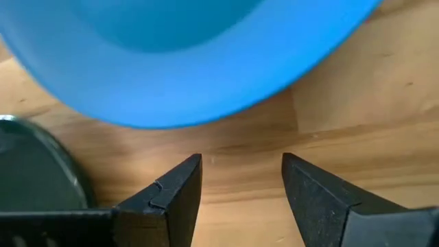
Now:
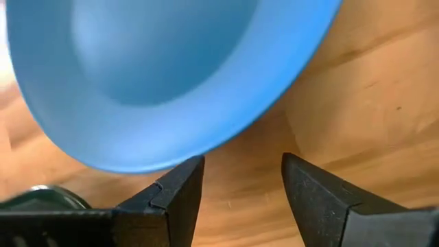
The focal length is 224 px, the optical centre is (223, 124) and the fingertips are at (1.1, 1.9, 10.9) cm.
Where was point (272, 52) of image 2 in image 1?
out of view
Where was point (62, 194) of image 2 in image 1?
[31, 129]
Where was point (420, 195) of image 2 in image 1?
[409, 173]
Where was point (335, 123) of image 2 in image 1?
[339, 90]
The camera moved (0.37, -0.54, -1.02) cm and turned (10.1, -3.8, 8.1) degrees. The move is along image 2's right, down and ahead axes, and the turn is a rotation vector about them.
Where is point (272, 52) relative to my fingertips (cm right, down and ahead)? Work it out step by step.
Same point in image 1: out of view, so can't triangulate
Depth ≈ 11.2 cm
Right of the camera = (x − centre x) × depth / focal length = (272 − 223) × 11.2 / 224 = 2.4 cm
Down from the camera = (y − centre y) × depth / focal length = (52 − 124) × 11.2 / 224 = -3.6 cm
Offset = (right, down, depth) − fingertips = (2.4, -3.6, 11.2) − (1.1, 1.9, 10.9) = (1.3, -5.5, 0.3) cm
Would closing now pinch that exact spot? no
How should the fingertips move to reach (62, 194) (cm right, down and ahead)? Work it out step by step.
Same point in image 1: (31, 129)
Lens distortion: small
Without the rotation = (31, 129) rotated by (-10.1, 3.8, -8.1) degrees = (56, 193)
Shift in x = 56 − 62 = -6 px, too small to triangulate
Depth ≈ 16.4 cm
Right of the camera ≈ -12.0 cm
Down from the camera ≈ 5.2 cm
Offset = (right, down, depth) − fingertips = (-12.0, 5.2, 16.4) − (1.1, 1.9, 10.9) = (-13.1, 3.3, 5.5) cm
Would closing now pinch that exact spot? no
